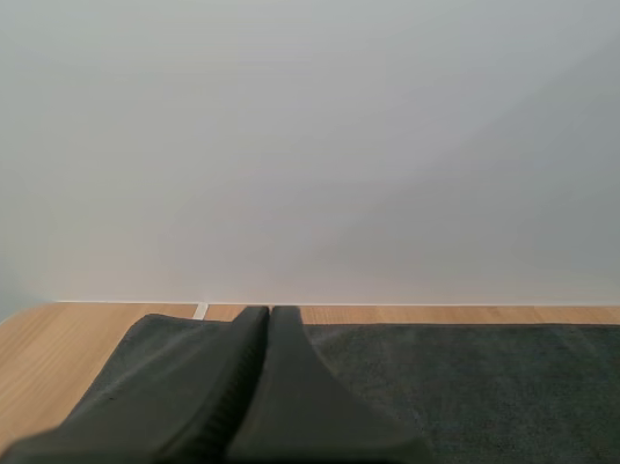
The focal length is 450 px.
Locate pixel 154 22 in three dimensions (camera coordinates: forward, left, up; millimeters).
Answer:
(406, 143, 193)

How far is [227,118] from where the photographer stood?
17.42 inches

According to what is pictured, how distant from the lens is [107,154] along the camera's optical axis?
0.46 m

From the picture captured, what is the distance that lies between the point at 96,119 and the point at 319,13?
24.3 cm

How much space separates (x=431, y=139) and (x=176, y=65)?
0.26m

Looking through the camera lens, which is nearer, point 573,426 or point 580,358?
point 573,426

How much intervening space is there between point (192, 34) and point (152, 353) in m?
0.31

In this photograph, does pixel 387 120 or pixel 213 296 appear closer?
pixel 387 120

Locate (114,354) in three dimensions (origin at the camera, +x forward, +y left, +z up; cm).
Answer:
(44.5, 19.0, -11.9)

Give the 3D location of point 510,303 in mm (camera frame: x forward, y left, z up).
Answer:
(521, -233, -83)

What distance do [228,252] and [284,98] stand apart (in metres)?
0.18

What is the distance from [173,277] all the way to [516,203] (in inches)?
15.28

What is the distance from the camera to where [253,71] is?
0.42m

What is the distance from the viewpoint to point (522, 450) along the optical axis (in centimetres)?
33.7

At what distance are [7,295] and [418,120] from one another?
51.4cm

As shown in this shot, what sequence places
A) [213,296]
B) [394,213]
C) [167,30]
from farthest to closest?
[213,296], [394,213], [167,30]

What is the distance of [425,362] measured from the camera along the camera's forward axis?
1.402ft

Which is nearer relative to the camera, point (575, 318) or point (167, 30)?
point (167, 30)

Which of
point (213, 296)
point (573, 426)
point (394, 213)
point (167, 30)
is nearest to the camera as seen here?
point (573, 426)

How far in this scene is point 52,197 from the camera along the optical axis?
487 mm

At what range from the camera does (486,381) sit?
0.41 meters

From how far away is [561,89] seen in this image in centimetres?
41.8

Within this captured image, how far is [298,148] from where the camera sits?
45.3 cm
